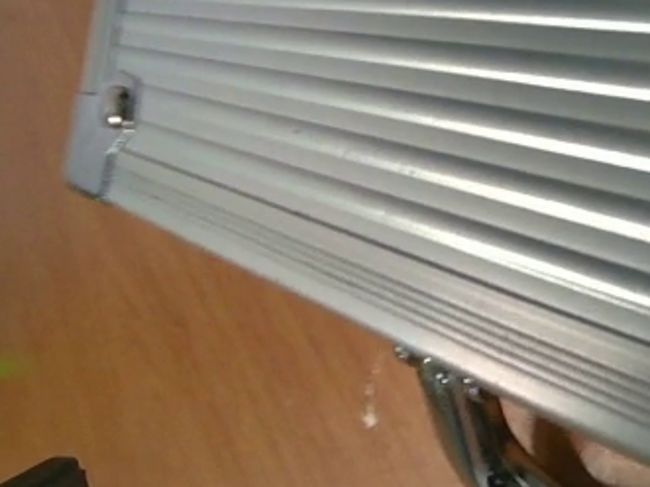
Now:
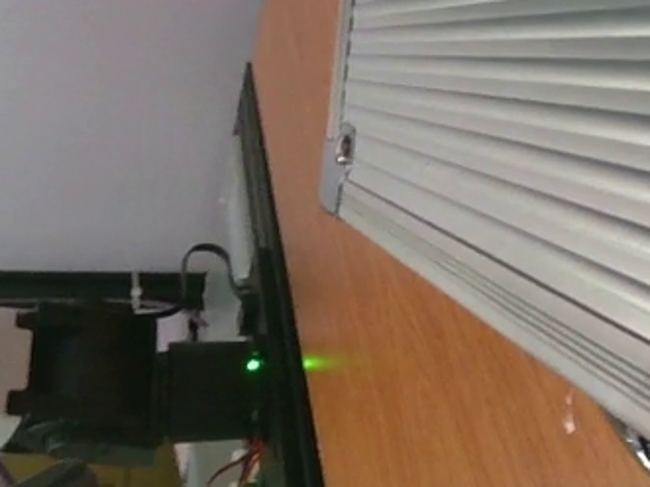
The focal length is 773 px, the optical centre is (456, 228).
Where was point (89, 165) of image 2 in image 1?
out of view
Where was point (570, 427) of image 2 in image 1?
[371, 420]
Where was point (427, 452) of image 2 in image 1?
[157, 466]
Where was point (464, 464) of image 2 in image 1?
[214, 476]
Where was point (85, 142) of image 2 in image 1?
out of view
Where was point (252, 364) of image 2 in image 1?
out of view
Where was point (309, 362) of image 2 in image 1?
out of view
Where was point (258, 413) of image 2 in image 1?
out of view
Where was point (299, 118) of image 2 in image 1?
out of view
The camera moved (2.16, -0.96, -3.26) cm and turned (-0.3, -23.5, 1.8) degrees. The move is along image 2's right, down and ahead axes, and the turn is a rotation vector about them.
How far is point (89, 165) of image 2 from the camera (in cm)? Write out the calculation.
Match in image 1: out of view, so can't triangulate
Estimated depth ≈ 71.6 cm
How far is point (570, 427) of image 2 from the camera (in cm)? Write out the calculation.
Match in image 1: (371, 420)
Lens distortion: small
Corrected for the turn = (371, 420) rotated by (0.3, 23.5, -1.8) degrees = (702, 421)
Parallax in x = 702 - 570 = 132 px
Pixels from centre = 702 - 456 = 246 px
Depth = (focal length × move right - pixels from centre × move ahead) / parallax = (773 × 2.16 - 246 × (-3.26)) / 132 = (1669.68 - (-801.96)) / 132 = 2471.64 / 132 = 18.7 cm
